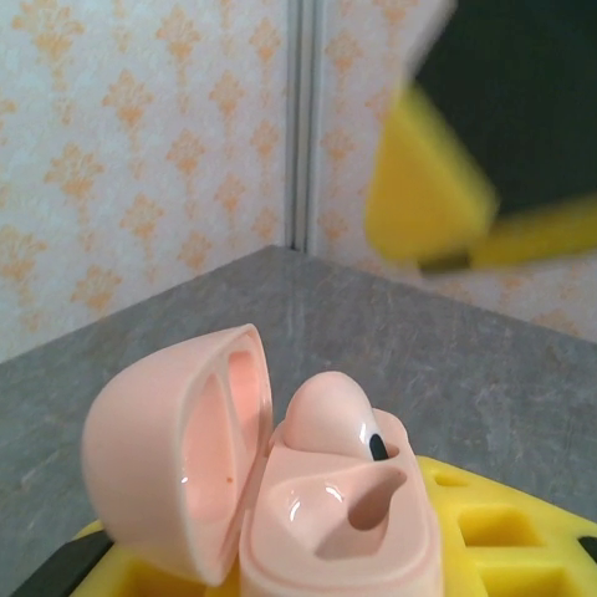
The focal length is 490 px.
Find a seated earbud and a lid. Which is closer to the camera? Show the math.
Seated earbud: pixel (330, 419), depth ≈ 6.8 cm
Lid: pixel (178, 428), depth ≈ 4.8 cm
Comparison: 4.8 < 6.8
Closer to the camera: lid
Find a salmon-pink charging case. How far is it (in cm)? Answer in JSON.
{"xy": [244, 479], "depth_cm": 6.7}
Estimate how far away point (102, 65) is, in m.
0.461
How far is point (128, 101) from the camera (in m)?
0.494
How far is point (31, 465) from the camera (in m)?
0.351
